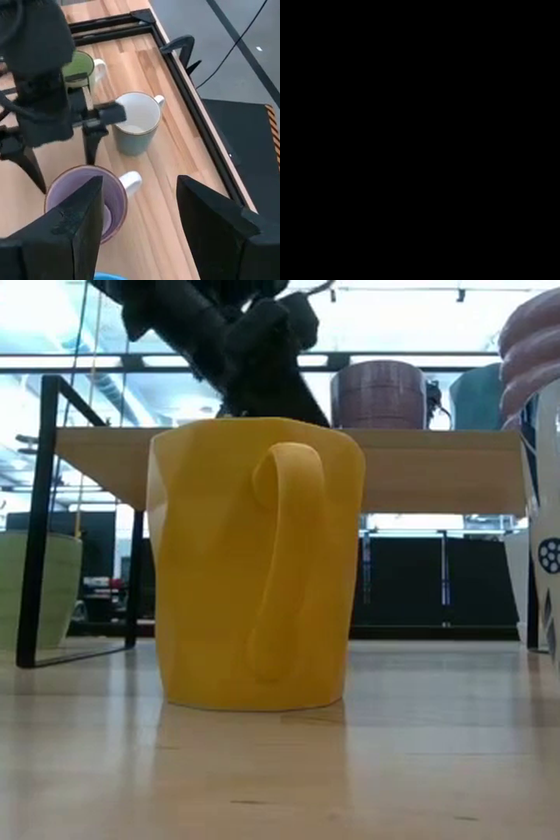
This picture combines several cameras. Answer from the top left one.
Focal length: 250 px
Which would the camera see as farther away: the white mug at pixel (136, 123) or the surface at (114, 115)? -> white mug at pixel (136, 123)
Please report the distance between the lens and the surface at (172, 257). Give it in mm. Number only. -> 471
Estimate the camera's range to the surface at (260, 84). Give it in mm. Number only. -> 1897
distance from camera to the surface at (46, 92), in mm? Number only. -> 242
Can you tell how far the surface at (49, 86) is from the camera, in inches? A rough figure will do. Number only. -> 10
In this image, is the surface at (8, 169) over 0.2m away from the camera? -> Yes
